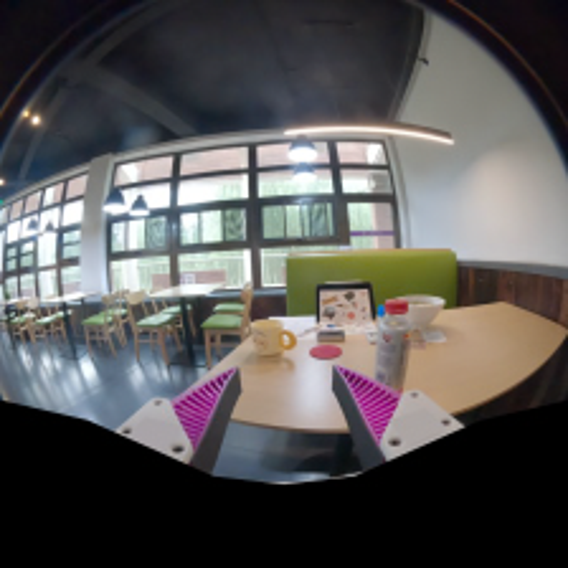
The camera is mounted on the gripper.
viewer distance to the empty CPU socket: No empty CPU socket in view.
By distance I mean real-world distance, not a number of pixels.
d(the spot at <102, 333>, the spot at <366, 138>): 481 centimeters.
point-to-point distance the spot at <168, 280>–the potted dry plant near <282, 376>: No potted dry plant in this image.
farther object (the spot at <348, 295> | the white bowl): The spot at <348, 295>.
